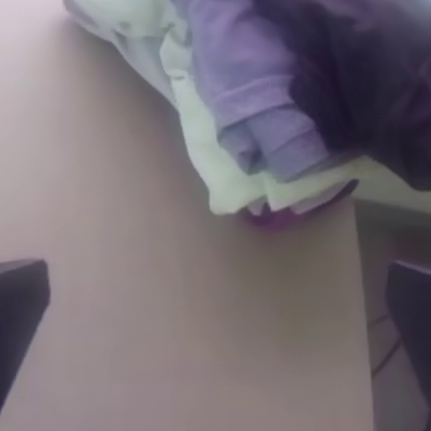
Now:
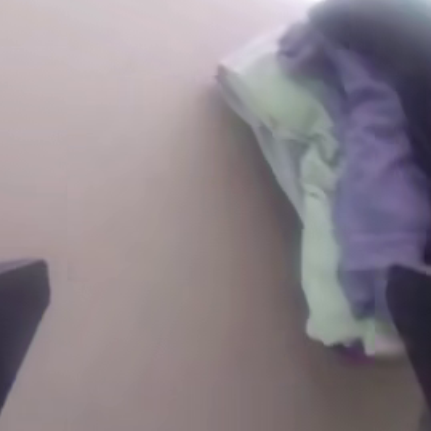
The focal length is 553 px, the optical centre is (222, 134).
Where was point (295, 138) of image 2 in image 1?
[150, 34]
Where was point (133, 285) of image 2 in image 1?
[33, 212]
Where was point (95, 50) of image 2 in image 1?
out of view
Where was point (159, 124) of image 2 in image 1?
[21, 61]
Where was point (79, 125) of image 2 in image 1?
out of view
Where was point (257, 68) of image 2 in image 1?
out of view
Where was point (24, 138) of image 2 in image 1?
out of view
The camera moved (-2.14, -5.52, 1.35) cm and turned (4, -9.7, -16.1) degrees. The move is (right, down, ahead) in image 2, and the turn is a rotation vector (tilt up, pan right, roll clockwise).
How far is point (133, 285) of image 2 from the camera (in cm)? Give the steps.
In image 1: (33, 212)
Lens distortion: too large to triangulate
Depth: about 37.4 cm
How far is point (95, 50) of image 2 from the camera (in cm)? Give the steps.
In image 1: out of view, so can't triangulate
Depth: about 46.4 cm
